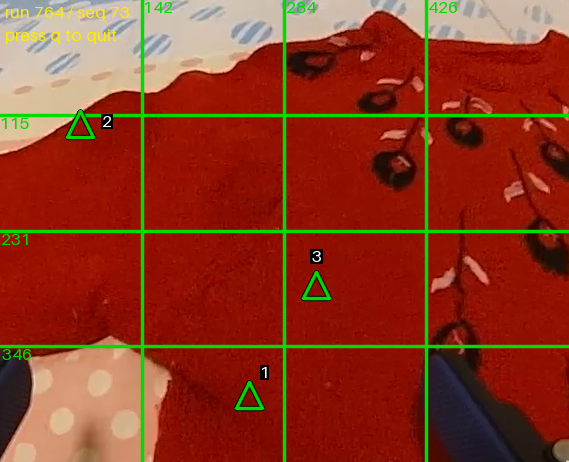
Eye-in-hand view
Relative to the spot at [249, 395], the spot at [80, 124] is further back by 11 cm.
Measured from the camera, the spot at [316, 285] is 16 cm away.
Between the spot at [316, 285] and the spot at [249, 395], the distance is 5 cm.
